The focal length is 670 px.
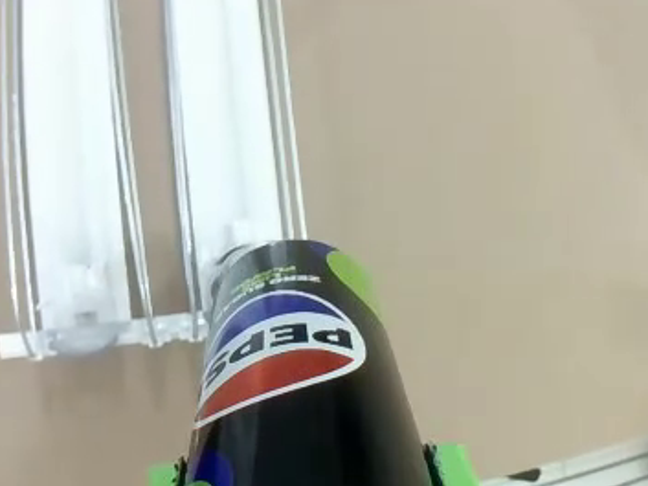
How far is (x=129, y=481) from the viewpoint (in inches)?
18.01

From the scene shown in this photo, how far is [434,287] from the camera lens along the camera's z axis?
0.52 metres

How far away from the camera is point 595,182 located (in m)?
0.56

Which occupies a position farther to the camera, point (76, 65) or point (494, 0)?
point (494, 0)

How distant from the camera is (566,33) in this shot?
557 mm

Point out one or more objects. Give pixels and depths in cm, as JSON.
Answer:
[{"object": "can", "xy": [300, 453], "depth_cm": 11.0}]

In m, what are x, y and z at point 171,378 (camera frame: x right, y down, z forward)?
(-0.110, 0.098, 0.469)

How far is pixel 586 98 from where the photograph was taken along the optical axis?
1.832 feet

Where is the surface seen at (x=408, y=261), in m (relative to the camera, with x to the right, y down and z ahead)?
(0.065, 0.014, 0.514)

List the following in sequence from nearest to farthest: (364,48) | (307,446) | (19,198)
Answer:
1. (307,446)
2. (19,198)
3. (364,48)

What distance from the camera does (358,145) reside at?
20.02 inches

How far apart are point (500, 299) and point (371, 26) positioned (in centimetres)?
24.2

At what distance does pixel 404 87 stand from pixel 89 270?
27.9 cm

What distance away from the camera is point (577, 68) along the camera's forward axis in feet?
1.83

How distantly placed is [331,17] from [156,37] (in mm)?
137

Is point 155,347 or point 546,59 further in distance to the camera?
point 546,59

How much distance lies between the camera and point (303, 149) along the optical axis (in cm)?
49.8

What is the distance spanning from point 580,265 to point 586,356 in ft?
0.26
